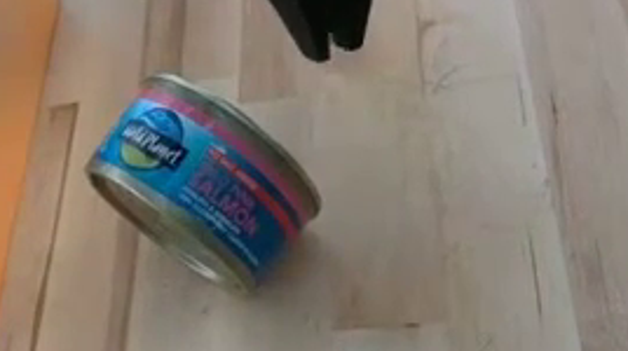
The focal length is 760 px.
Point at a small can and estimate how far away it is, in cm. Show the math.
Pixel: (195, 176)
Edge pixels: (123, 114), (285, 249)
Apparent span = √((285 - 123)² + (249 - 114)²) = 211 px
Actual span ≈ 7.6 cm
Distance from the camera = focal length · actual span / apparent span = 760 · 7.6 / 211 = 27.4 cm
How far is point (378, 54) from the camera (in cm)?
36.0
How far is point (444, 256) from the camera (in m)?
0.301
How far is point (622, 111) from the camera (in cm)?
31.1
